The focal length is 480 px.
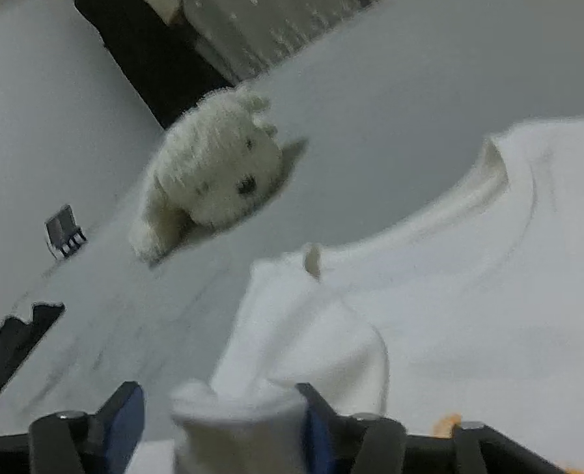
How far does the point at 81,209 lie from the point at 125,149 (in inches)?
16.59

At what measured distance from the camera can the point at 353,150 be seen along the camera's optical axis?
428mm

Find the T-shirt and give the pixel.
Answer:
[237,451]

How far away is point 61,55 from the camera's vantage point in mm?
2158

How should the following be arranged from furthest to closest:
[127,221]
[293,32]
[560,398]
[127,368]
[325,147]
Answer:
1. [293,32]
2. [127,221]
3. [325,147]
4. [127,368]
5. [560,398]

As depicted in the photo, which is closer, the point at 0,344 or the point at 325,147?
the point at 325,147

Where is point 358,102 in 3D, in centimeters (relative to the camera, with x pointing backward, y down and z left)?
(-53.8, -15.3, -7.8)

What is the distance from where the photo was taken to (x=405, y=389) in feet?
0.564

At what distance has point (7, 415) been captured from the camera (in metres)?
0.479

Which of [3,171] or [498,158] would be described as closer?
[498,158]

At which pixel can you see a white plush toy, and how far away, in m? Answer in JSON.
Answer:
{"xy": [211, 172], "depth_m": 0.471}

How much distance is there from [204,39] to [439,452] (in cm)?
266.2

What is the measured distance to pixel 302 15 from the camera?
2.198m

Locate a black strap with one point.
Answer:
[9, 359]

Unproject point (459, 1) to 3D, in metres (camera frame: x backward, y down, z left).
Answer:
(-0.619, -0.342, -0.254)

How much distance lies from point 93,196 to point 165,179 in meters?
1.775

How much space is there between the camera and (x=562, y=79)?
27.5cm

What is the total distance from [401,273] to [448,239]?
0.028 metres

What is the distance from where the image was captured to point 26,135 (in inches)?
74.94

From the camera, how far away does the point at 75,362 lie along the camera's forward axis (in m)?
0.465
